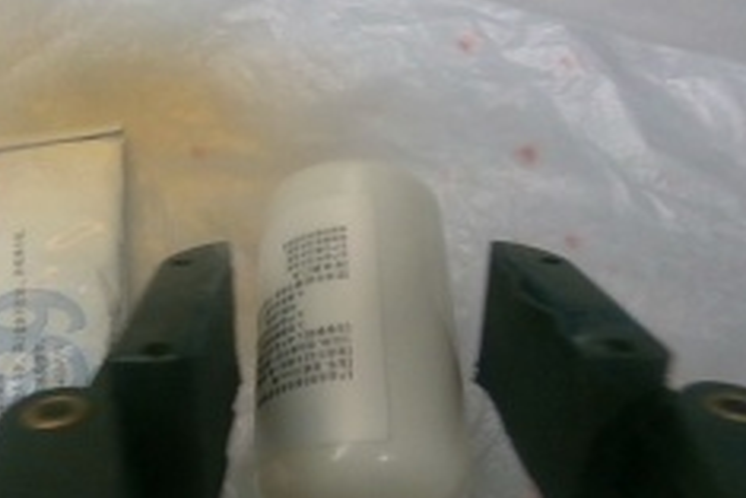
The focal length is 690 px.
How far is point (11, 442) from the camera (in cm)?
7.0
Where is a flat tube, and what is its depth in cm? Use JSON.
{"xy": [33, 306], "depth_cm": 11.4}
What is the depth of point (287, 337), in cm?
9.7
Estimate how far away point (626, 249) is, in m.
0.143
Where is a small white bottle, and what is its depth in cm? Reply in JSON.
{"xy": [360, 401], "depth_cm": 9.1}
